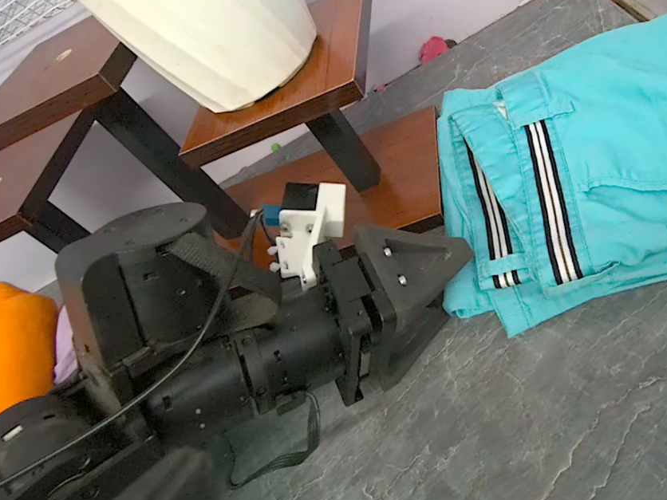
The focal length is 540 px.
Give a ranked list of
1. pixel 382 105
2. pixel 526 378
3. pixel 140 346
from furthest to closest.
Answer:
pixel 382 105, pixel 526 378, pixel 140 346

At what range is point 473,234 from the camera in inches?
16.40

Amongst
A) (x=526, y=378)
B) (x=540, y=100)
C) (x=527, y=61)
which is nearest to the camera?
(x=526, y=378)

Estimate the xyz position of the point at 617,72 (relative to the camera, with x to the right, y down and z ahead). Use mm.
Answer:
(236, -138, 398)

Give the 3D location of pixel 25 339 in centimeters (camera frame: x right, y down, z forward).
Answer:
(-23.4, 6.1, 50.1)

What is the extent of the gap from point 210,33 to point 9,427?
233 mm

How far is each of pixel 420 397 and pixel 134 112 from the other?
30.9cm

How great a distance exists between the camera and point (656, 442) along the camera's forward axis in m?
0.292

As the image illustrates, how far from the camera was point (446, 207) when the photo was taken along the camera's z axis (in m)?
0.453

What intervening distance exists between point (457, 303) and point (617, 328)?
0.373ft

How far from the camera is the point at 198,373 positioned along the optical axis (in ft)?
0.904

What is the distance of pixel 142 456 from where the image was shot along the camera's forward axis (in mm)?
268

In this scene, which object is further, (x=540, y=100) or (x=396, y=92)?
(x=396, y=92)

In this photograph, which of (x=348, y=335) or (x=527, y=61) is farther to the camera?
(x=527, y=61)

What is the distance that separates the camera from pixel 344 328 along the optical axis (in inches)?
11.87

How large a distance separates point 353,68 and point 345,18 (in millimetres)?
79

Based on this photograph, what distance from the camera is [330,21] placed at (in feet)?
1.496

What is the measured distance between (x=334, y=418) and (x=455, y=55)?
1.350 ft

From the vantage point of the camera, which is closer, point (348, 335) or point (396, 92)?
point (348, 335)

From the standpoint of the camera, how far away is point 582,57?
1.411ft

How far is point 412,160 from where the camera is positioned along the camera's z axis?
0.524 metres

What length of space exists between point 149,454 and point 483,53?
1.647 feet

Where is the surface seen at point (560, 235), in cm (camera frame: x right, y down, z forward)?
(16.3, -0.9, 36.0)
